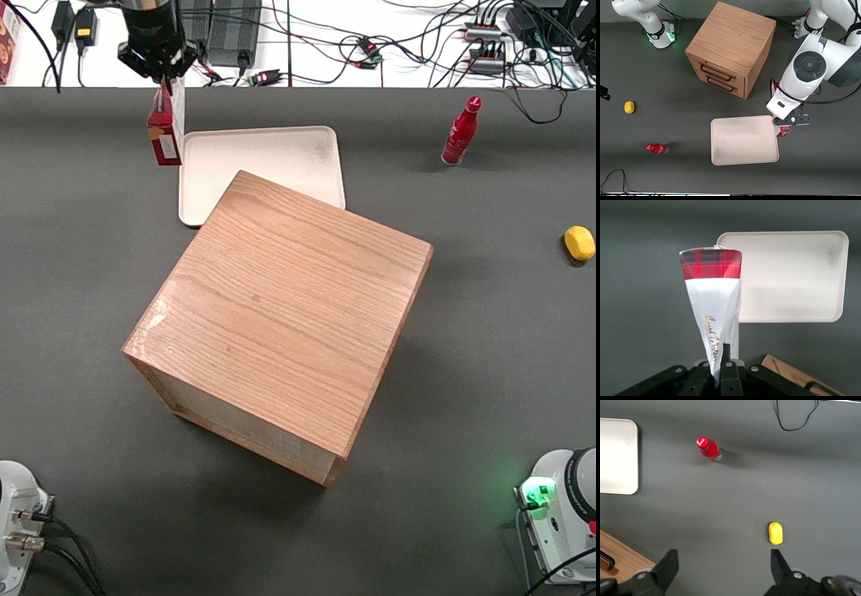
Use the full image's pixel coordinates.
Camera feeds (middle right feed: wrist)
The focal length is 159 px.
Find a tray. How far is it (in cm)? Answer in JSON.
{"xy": [791, 277], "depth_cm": 46.9}
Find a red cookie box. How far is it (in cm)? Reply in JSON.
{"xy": [712, 298], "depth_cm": 11.2}
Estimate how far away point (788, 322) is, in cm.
49.1
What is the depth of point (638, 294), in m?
0.50
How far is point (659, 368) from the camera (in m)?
0.53
